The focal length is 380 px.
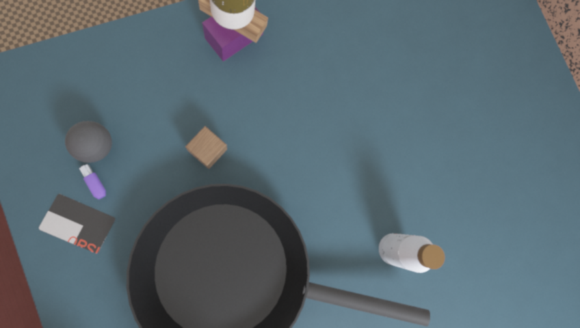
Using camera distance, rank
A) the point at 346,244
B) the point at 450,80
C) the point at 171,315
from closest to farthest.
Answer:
the point at 171,315, the point at 346,244, the point at 450,80

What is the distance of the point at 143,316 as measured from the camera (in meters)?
0.492

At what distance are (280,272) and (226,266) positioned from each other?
7.9cm

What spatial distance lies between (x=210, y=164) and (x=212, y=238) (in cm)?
10.8

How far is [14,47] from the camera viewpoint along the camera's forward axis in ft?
4.784

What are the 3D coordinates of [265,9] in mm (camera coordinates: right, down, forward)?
(-40, -251, 613)

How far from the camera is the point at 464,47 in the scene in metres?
0.657

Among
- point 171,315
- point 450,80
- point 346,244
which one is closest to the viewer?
point 171,315

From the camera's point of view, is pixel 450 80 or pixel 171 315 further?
pixel 450 80

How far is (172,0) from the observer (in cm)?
157.5

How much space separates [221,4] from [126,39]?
0.639 feet

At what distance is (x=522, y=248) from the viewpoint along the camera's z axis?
620 mm

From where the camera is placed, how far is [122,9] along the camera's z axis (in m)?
1.540

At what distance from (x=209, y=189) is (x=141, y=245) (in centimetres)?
11.5

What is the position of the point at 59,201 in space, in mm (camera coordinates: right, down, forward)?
(-321, 52, 528)

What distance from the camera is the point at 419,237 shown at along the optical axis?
19.89 inches

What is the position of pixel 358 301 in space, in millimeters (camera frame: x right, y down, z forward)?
(92, 186, 512)

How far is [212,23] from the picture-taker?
54.6 centimetres

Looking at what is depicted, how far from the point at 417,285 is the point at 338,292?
14.8 cm

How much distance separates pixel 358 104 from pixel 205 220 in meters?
0.300

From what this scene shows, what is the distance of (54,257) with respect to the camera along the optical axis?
51.8 centimetres

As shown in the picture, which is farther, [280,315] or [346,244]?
[346,244]
